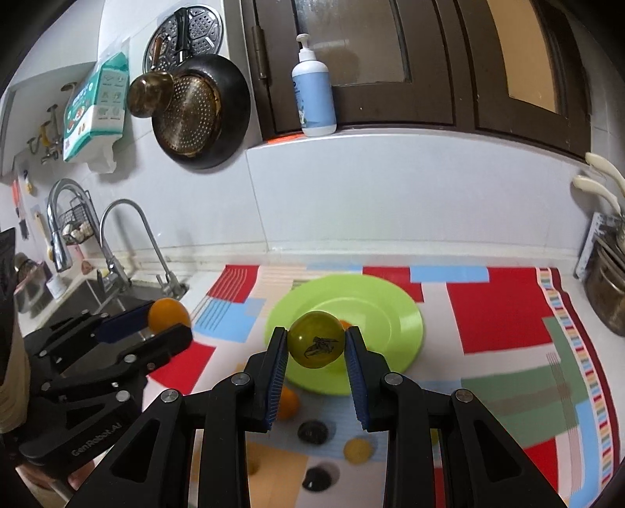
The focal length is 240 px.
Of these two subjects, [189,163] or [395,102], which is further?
[189,163]

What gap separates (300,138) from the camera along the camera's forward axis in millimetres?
353

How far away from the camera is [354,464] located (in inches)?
7.01

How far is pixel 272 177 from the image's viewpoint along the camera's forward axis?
38.9cm

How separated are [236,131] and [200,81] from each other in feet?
0.38

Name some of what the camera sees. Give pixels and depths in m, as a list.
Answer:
- yellow-green fruit (315,339): 0.109 m
- patterned mat (504,313): 0.293 m
- plate (395,309): 0.335 m

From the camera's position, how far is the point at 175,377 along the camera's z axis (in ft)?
0.92

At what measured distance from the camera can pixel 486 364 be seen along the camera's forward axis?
237mm

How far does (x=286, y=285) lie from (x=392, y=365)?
24.7cm

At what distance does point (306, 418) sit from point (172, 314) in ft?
0.59

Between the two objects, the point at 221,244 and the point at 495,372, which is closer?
the point at 495,372

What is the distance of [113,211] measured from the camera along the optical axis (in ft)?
1.71

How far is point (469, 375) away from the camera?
23.3cm

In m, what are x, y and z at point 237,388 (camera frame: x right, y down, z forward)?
(-0.026, 0.039, 0.069)

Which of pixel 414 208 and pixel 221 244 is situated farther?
pixel 221 244

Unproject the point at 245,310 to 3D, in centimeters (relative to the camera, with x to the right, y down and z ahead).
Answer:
(-12.3, 7.2, 39.8)

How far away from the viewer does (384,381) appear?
74mm

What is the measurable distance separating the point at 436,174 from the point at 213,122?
36.0cm
